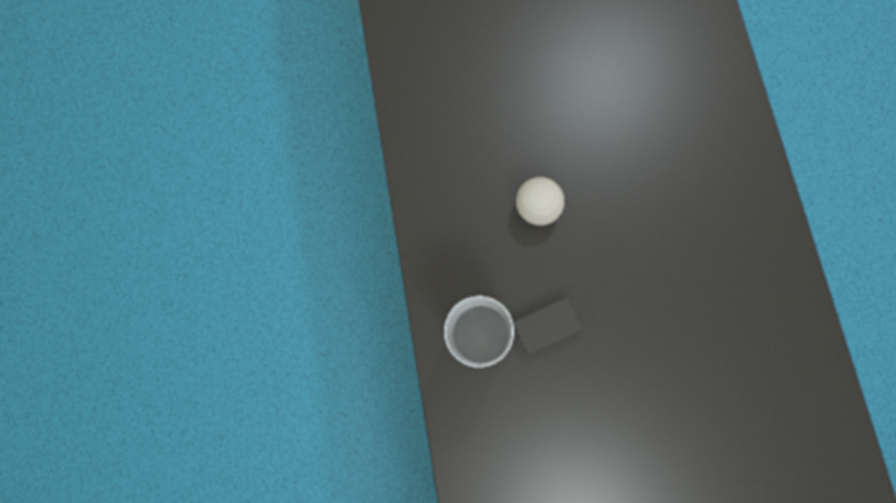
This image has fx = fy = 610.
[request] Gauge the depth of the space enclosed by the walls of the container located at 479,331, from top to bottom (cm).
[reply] 14
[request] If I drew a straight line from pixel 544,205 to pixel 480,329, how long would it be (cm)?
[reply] 19
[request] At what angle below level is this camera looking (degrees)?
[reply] 80
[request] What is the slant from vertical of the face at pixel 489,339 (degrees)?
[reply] 90
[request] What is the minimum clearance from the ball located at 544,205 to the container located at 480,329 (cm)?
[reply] 13
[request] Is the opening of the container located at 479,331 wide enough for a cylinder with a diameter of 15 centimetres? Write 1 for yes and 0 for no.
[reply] 0
